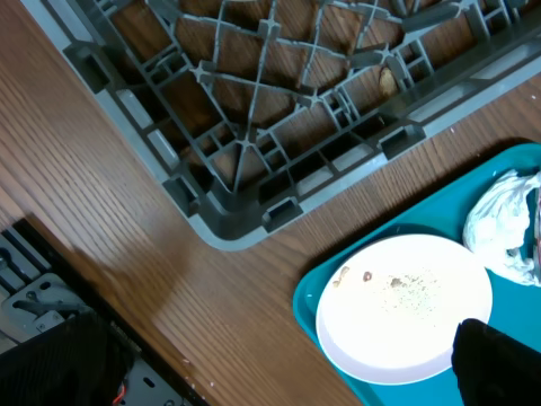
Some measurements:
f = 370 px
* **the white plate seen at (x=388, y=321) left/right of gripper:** Right
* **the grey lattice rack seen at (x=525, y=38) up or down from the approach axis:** Up
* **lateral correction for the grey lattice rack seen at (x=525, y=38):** 18 cm to the right
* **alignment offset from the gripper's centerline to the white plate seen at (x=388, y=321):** 12 cm to the right, then 22 cm down
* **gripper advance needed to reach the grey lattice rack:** 22 cm
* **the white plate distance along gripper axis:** 23 cm
